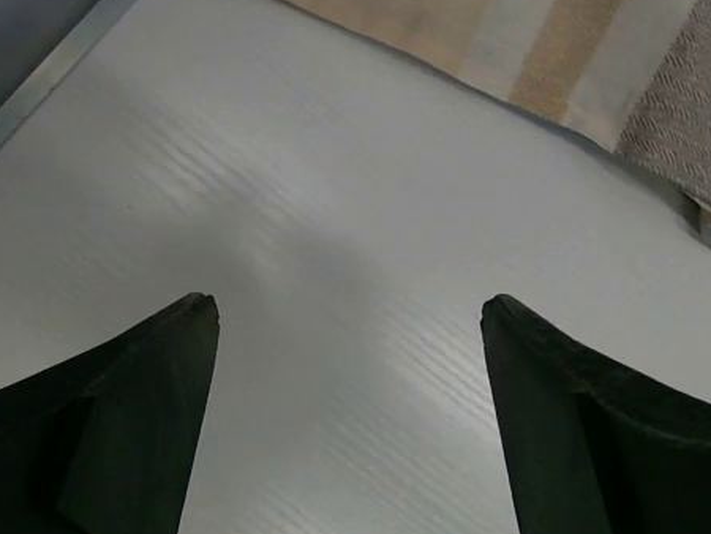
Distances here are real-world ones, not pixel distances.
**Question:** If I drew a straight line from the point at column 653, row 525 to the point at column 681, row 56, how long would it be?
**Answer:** 24.9 cm

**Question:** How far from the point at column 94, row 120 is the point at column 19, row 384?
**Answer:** 16.4 cm

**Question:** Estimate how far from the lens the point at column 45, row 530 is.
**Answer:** 7.6 cm

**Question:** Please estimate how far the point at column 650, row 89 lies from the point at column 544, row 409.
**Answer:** 21.0 cm

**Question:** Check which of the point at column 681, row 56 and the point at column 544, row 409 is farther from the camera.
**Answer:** the point at column 681, row 56

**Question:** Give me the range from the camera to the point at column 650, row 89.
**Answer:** 25.7 cm

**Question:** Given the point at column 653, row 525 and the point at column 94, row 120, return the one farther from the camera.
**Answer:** the point at column 94, row 120

